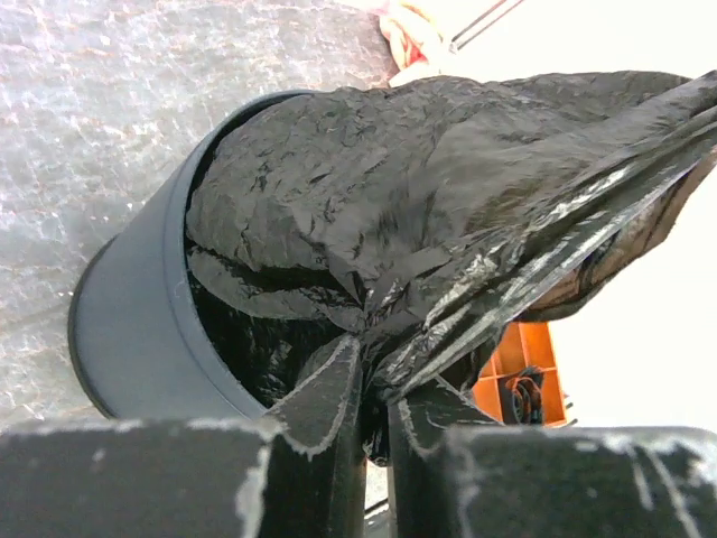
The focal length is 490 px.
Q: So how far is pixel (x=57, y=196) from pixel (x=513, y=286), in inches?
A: Roughly 17.9 inches.
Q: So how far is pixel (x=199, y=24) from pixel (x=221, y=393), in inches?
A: Roughly 19.9 inches.
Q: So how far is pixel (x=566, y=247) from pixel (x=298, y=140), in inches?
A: Roughly 5.8 inches.
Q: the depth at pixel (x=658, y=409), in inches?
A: Approximately 29.4 inches.
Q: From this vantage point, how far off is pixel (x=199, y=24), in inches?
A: 22.9 inches.
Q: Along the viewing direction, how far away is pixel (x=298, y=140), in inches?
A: Looks like 9.1 inches.
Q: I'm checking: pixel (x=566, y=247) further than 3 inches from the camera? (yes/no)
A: Yes
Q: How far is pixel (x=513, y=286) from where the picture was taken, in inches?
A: Depth: 4.5 inches.
